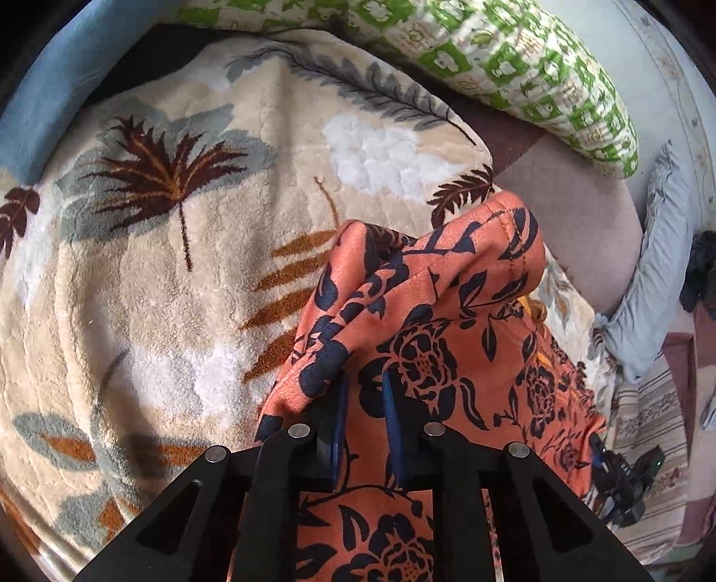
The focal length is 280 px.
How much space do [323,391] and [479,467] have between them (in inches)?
2.28

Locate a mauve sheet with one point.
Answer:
[582, 215]

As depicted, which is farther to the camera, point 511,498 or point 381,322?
point 381,322

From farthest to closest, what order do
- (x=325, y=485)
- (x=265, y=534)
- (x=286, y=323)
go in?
(x=286, y=323) → (x=325, y=485) → (x=265, y=534)

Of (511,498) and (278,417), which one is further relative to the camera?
(278,417)

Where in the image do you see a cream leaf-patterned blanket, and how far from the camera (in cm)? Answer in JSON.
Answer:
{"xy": [179, 278], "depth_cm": 11.4}

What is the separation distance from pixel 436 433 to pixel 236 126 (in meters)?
0.18

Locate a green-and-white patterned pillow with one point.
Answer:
(515, 67)

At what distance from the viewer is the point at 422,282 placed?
0.11 m

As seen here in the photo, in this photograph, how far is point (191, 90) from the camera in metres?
0.11

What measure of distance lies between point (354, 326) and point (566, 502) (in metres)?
0.09

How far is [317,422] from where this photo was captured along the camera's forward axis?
82 mm

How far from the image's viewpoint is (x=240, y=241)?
0.13m

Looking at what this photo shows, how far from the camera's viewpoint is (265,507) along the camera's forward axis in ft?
0.16

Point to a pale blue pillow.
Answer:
(649, 287)

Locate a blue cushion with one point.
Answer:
(40,103)

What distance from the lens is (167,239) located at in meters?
0.11

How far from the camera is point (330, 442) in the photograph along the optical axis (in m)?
0.07

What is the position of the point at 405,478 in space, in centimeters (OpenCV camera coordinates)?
(1.1, 4.6, 6.4)

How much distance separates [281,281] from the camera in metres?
0.14

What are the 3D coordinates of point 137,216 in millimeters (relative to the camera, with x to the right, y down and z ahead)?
(-116, -44, 107)

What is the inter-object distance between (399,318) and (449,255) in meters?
0.03
